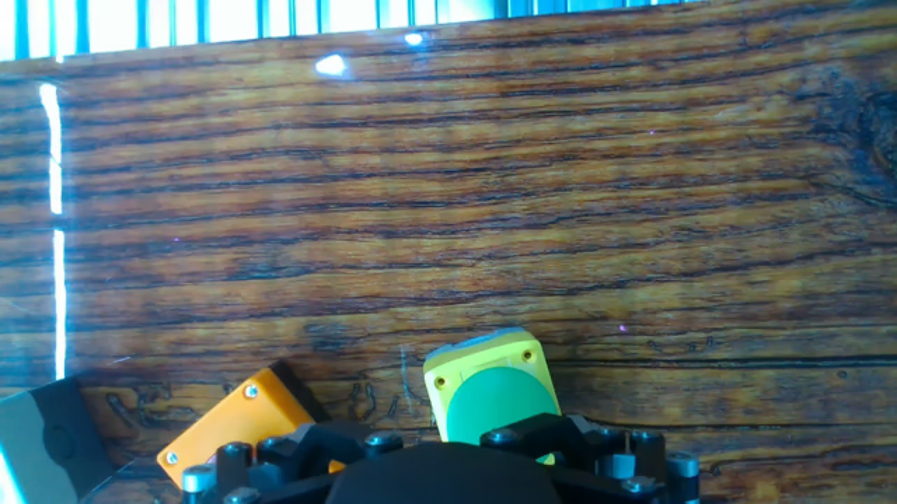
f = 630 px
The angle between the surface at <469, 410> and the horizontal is 13 deg.
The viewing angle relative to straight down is 1 deg.
